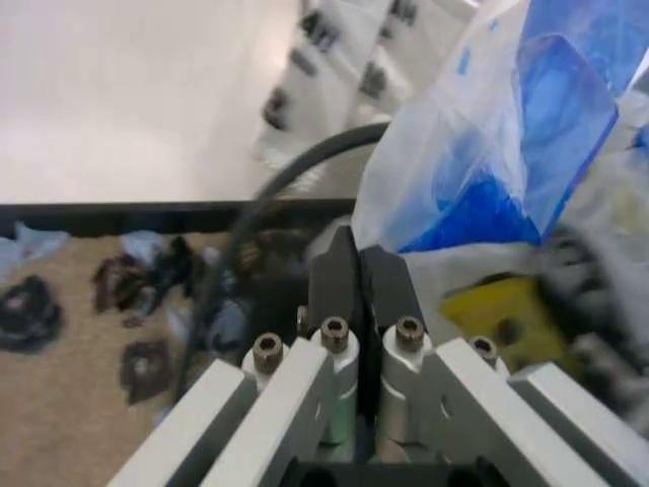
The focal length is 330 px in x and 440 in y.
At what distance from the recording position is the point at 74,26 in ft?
0.937

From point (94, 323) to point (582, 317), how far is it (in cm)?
49.4

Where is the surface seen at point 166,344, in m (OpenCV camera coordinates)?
(-0.204, 0.098, 0.425)

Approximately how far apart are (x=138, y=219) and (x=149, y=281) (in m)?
0.066

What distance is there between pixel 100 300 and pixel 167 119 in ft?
0.672

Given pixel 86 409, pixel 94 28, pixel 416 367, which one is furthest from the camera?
pixel 86 409

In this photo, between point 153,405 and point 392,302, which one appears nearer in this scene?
point 392,302

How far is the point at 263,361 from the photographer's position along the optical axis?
0.087 m

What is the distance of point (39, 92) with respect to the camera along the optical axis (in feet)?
1.037

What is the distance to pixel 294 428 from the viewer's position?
67 millimetres

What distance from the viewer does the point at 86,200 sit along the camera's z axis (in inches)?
16.47

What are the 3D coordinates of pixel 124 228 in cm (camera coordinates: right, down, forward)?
(-27.9, -1.5, 45.7)

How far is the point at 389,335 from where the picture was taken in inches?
3.68

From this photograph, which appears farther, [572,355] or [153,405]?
[153,405]

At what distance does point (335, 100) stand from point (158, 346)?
0.319 m

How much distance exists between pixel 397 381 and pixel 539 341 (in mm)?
145

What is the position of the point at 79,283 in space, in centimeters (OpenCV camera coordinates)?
(-31.8, 3.9, 42.4)

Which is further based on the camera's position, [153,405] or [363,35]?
[153,405]

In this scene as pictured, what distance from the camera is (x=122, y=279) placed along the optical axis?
44.2 centimetres

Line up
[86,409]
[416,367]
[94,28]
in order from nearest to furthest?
[416,367] → [94,28] → [86,409]

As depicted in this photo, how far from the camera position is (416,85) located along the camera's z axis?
0.399m

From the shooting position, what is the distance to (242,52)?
0.338 metres

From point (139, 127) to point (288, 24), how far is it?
0.619ft
